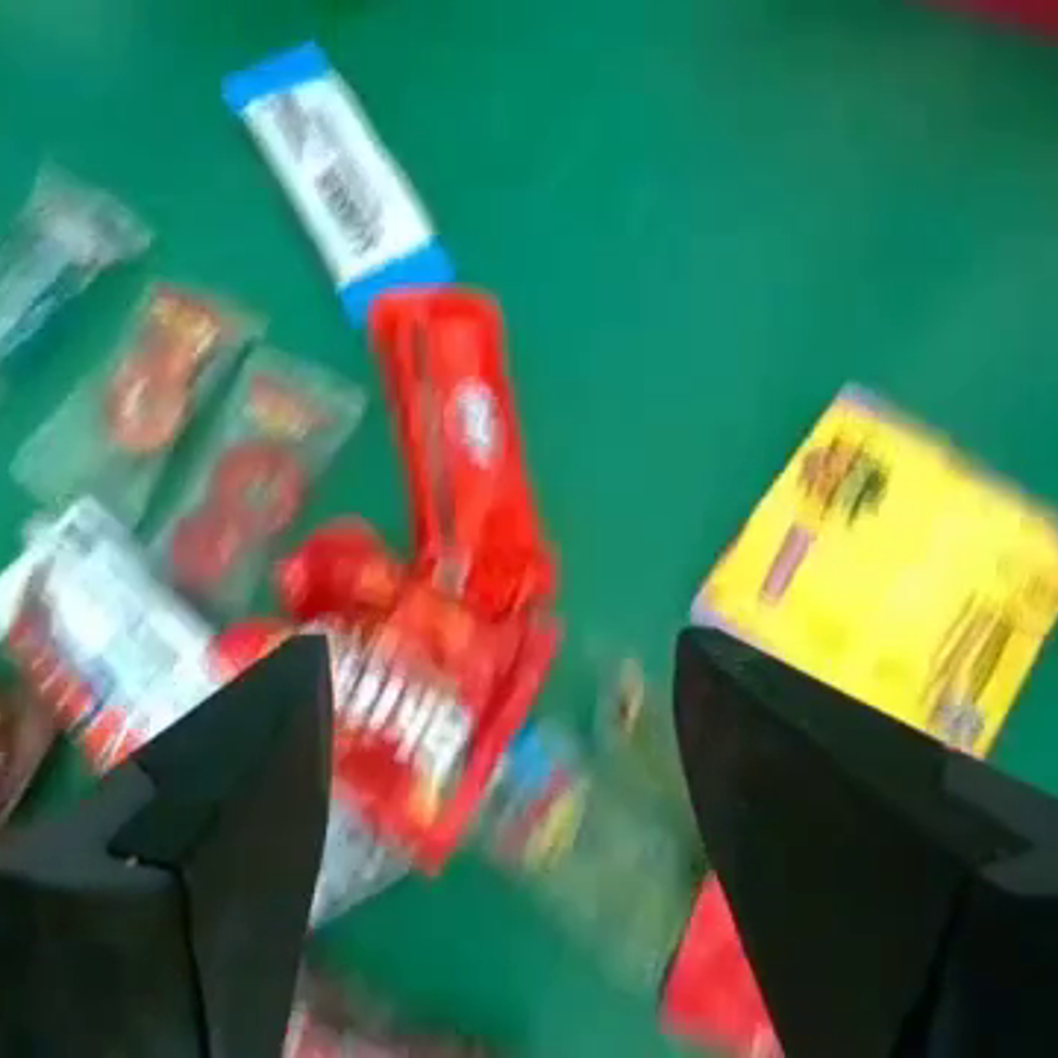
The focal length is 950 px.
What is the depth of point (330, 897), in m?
0.226
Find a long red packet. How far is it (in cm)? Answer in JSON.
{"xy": [462, 442], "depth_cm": 25.1}
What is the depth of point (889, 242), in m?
0.283
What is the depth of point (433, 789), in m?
0.221
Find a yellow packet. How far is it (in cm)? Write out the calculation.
Location: (891, 565)
Edge pixels: (768, 492), (1036, 657)
Size in pixels = sqrt((1036 - 768)**2 + (657 - 492)**2) = 315 px
Real size ~ 7.7 cm
Distance = focal length * real size / size in pixels = 950 * 7.7 / 315 = 23.2 cm
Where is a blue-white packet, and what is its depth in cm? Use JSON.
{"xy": [336, 177], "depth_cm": 28.3}
